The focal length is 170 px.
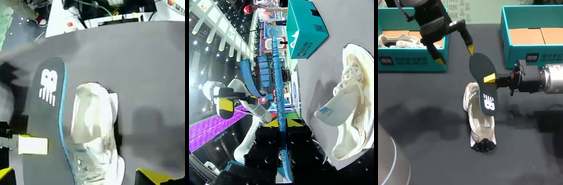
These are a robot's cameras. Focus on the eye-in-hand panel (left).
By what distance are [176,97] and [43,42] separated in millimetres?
485

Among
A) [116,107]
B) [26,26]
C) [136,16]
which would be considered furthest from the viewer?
[26,26]

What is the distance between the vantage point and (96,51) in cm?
49.4

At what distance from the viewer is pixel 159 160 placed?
35.3cm

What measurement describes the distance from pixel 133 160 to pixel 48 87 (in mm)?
276

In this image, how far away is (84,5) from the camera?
86.2cm

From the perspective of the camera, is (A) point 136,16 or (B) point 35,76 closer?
(B) point 35,76

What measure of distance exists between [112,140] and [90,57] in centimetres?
26.9

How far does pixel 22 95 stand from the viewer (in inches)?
21.46

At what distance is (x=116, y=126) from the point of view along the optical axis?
1.356 feet

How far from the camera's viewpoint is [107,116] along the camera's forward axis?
1.098 feet

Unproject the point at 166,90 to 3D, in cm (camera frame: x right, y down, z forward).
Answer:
(19.0, -1.0, 39.5)

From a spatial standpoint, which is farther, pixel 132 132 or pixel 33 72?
pixel 33 72

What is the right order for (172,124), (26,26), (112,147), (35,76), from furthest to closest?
1. (26,26)
2. (172,124)
3. (112,147)
4. (35,76)

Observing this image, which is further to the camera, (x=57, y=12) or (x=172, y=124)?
(x=57, y=12)

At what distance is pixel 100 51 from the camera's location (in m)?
0.489

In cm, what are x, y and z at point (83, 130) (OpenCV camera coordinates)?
(-2.2, 9.1, 38.7)

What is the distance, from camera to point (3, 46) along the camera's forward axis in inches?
74.65

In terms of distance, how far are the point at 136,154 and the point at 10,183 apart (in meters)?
0.343

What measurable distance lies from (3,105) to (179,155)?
0.608 m

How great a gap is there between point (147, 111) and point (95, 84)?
0.499 ft

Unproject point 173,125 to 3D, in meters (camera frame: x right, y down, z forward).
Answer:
(0.200, 0.075, 0.366)

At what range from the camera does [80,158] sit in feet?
0.994
